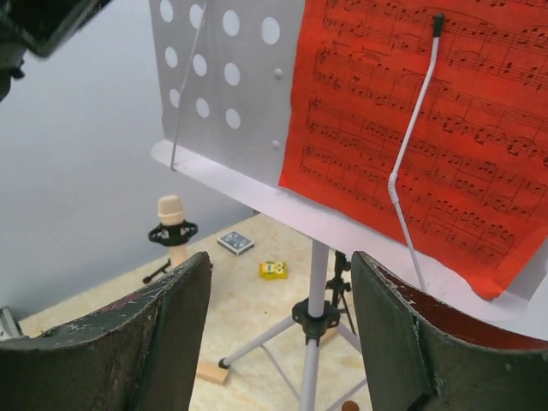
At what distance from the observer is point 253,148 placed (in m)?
0.36

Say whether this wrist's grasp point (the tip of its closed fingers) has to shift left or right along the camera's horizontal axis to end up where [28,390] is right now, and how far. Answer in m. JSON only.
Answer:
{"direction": "left", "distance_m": 0.035}

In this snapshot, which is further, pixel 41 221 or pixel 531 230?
pixel 41 221

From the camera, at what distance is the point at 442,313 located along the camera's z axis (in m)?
0.09

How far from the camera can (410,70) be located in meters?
0.23

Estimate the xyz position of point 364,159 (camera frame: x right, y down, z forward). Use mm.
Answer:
(70, -36, 285)

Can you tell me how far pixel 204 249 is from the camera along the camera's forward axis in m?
1.04

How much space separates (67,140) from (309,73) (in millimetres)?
696

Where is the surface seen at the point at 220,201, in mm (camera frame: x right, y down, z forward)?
(-165, -12, 1162)

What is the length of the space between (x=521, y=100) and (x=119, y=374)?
235 mm

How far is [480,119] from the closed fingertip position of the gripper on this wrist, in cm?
16.0

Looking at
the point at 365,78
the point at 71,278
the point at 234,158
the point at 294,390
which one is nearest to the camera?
the point at 365,78

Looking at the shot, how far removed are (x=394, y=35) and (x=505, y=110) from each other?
0.271 ft

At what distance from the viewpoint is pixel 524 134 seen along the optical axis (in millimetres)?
209

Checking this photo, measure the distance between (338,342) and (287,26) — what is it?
0.65m

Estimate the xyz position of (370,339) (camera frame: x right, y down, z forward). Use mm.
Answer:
(31, 43, 116)

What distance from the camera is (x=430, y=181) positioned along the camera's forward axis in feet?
0.84

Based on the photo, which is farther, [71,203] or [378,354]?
[71,203]

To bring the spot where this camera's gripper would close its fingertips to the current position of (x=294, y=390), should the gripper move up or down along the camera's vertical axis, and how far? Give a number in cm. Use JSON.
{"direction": "down", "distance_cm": 31.4}

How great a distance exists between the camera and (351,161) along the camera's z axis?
29.3 cm

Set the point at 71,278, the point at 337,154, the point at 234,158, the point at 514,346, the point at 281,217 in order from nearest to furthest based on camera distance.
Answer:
the point at 514,346 < the point at 337,154 < the point at 281,217 < the point at 234,158 < the point at 71,278

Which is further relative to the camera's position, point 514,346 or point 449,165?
point 449,165

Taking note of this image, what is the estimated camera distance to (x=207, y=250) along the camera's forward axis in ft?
3.40

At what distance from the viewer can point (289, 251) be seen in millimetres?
1037

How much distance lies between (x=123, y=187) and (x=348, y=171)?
0.76m

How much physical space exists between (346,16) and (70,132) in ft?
2.38

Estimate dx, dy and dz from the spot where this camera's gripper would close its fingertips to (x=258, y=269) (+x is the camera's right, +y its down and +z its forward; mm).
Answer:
(-43, 145, 820)
